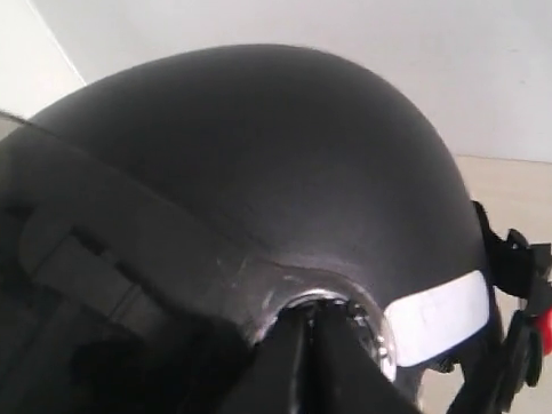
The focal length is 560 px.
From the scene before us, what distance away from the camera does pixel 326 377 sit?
90 mm

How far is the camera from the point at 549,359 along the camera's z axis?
0.49m

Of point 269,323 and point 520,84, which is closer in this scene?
point 269,323

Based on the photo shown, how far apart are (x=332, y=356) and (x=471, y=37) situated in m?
0.53

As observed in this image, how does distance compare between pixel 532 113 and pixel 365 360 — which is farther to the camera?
pixel 532 113

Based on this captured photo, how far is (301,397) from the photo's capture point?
0.09 m

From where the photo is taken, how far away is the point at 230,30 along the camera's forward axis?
69.3 centimetres

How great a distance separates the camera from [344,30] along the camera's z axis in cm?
61.7

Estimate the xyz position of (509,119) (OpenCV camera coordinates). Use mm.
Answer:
(258, -97, 611)

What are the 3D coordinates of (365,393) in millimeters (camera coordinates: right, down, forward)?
(13, 27, 82)

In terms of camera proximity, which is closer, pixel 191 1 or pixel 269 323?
pixel 269 323

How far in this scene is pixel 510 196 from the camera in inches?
25.37

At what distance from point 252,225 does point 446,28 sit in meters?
0.50

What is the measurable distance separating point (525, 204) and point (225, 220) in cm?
58.4

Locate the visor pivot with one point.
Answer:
[350,293]

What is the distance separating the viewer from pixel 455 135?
2.181ft

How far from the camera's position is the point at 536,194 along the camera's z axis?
24.90 inches

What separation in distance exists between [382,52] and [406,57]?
2.8 cm
